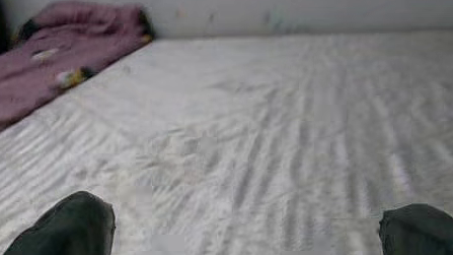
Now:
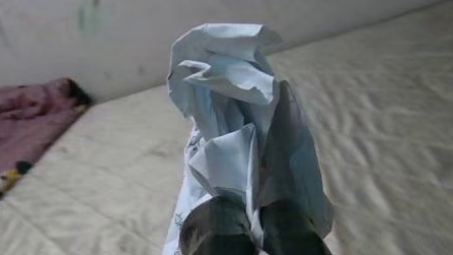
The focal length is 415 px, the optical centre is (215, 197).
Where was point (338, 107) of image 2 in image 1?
[409, 85]
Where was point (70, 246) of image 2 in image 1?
[137, 139]
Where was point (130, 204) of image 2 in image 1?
[198, 119]
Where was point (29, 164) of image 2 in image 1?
[93, 71]
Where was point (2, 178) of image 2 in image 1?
[68, 75]
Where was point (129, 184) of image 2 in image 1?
[196, 104]
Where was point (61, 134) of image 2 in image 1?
[123, 56]
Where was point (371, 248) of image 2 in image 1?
[437, 189]
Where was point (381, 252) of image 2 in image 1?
[446, 194]
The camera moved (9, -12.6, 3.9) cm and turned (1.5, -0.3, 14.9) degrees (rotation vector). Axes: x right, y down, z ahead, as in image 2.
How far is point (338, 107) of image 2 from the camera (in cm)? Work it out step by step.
Match in image 1: (409, 85)
Lens distortion: small
Without the rotation = (409, 85) rotated by (-1.5, 0.3, -14.9) degrees = (376, 50)
Disparity in y = 50 − 107 = -57 px
Pixels from centre = 50 − 197 = -147 px
Depth = (focal length × move down − pixels from centre × move ahead) / disparity = (415 × (-12.6) − (-147) × 3.9) / (-57) = (-5229 − (-573.3)) / (-57) = -4655.7 / (-57) = 81.7 cm
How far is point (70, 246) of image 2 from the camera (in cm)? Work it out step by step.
Match in image 1: (137, 139)
Lens distortion: small
Without the rotation = (137, 139) rotated by (-1.5, 0.3, -14.9) degrees = (129, 172)
Disparity in y = 172 − 246 = -74 px
Pixels from centre = 172 − 197 = -25 px
Depth = (focal length × move down − pixels from centre × move ahead) / disparity = (415 × (-12.6) − (-25) × 3.9) / (-74) = (-5229 − (-97.5)) / (-74) = -5131.5 / (-74) = 69.3 cm
